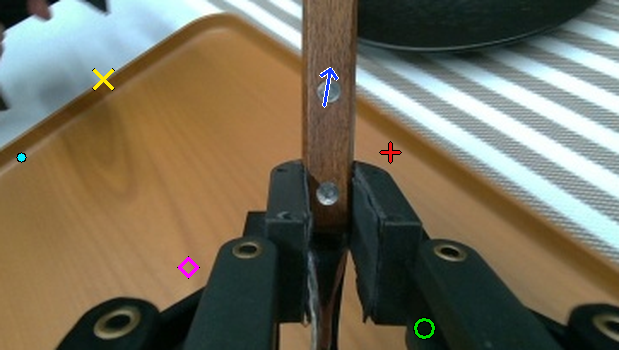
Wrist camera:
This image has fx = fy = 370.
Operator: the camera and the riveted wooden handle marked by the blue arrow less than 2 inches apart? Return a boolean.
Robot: False
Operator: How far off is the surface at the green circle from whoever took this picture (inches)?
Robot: About 2.8 inches
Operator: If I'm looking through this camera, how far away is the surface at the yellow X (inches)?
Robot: About 12.2 inches
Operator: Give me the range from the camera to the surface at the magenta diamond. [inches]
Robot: About 7.7 inches
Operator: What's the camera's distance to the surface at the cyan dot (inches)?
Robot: About 10.6 inches
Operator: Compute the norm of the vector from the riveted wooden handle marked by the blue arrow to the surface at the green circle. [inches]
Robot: About 2.3 inches
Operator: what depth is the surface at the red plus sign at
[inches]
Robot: About 8.2 inches
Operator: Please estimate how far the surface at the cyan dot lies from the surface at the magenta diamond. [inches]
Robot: About 7.1 inches
